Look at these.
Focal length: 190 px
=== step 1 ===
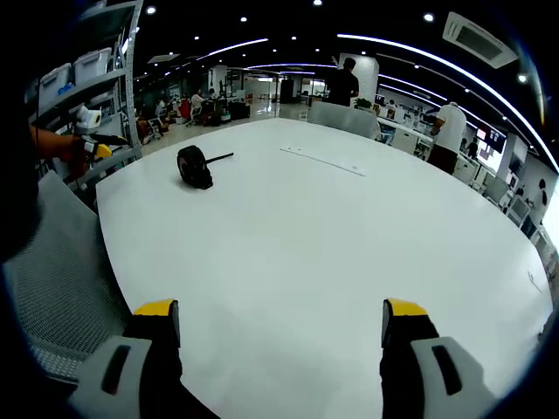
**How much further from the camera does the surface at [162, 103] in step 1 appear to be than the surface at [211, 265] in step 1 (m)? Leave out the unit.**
3.4

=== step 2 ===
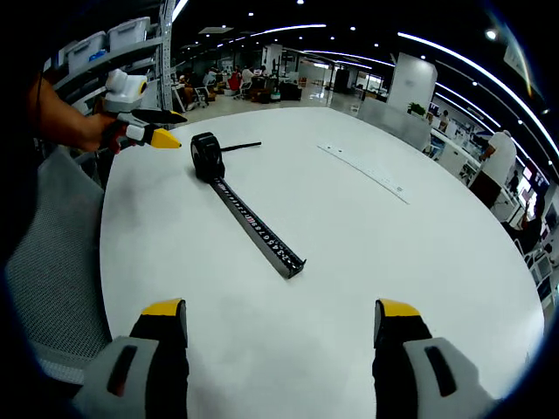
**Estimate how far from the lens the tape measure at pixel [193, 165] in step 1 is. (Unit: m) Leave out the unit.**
0.4

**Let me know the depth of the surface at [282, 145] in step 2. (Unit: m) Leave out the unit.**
0.5

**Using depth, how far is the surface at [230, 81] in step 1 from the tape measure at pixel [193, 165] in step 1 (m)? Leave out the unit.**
6.3

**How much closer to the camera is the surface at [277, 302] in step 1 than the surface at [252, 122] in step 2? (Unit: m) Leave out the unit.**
0.4

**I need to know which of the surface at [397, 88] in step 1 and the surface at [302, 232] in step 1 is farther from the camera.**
surface at [397, 88] in step 1

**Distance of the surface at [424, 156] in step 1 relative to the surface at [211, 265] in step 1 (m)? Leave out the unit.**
3.3

